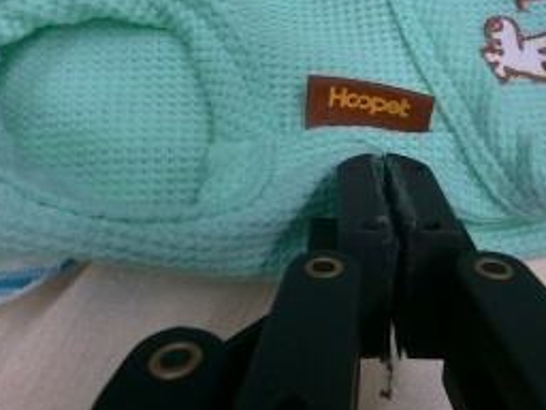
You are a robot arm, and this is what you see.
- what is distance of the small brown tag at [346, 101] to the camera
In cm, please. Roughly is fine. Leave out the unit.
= 10
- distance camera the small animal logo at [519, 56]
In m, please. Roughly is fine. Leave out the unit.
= 0.11
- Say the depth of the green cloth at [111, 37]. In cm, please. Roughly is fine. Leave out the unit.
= 10
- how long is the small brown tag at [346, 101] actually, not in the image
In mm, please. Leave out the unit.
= 27
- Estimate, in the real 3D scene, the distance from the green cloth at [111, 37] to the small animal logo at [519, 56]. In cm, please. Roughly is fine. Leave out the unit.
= 9
